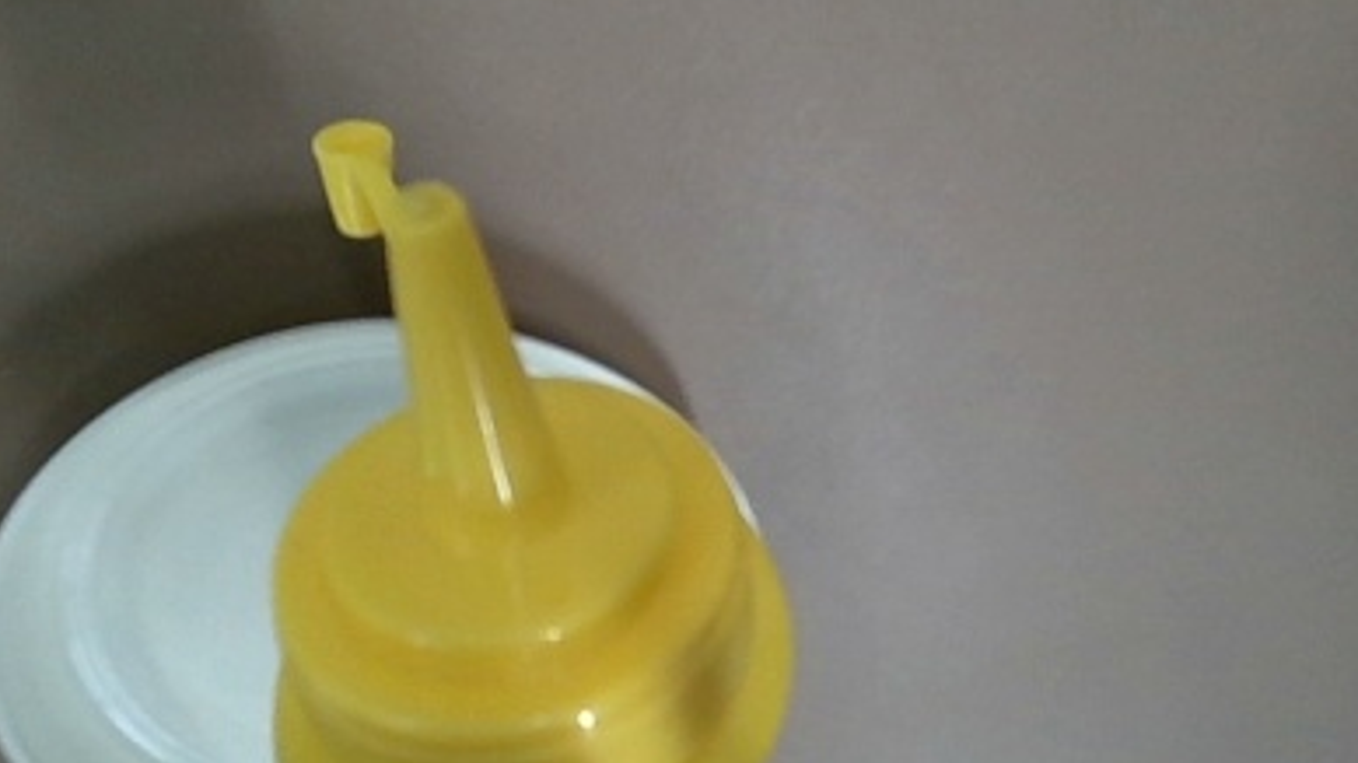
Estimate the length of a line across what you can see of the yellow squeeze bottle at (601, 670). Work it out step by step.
Real size ≈ 4.2 cm
Opposite edges: (285, 670), (789, 670)
Apparent size = 789 − 285 = 504 px
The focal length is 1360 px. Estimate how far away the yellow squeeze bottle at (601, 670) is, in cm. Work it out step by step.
Distance = focal length × real size / apparent size = 1360 × 4.2 / 504 = 11.3 cm
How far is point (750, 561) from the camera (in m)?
0.116
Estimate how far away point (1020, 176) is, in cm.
34.1
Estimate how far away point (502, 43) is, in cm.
29.7
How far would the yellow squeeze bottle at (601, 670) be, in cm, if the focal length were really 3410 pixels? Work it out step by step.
Distance = focal length × real size / apparent size = 3410 × 4.2 / 504 = 28.4 cm
